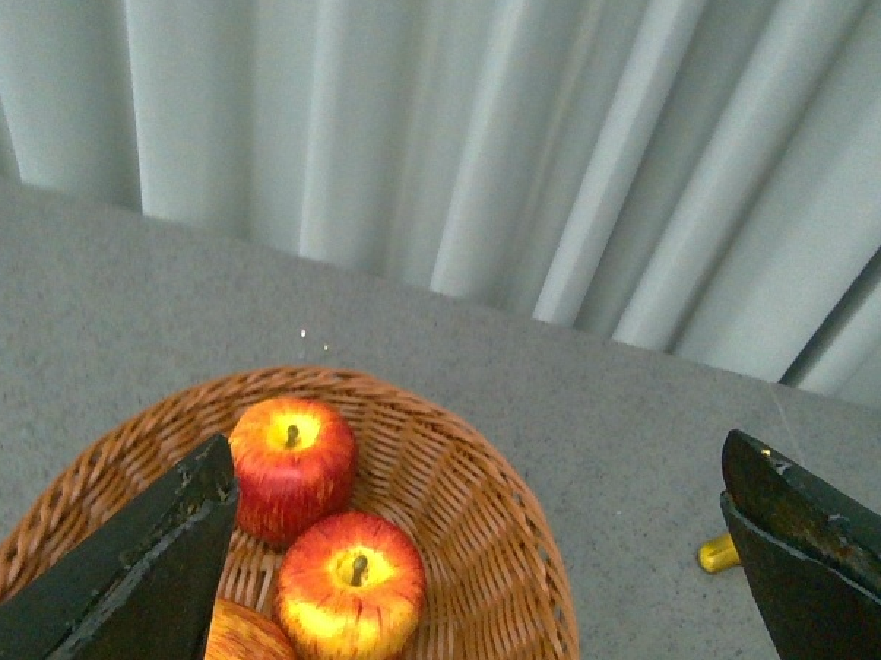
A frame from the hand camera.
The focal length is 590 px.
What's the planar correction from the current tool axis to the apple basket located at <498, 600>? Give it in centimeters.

3.3cm to the right, 19.0cm down

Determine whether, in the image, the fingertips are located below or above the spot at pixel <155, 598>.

above

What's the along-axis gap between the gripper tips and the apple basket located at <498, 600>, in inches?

3.8in

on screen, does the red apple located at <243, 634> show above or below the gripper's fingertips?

below

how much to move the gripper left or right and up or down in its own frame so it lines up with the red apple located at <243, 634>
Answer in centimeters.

7.3cm to the left, 14.5cm down

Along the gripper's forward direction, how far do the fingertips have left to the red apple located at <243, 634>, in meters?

0.053m

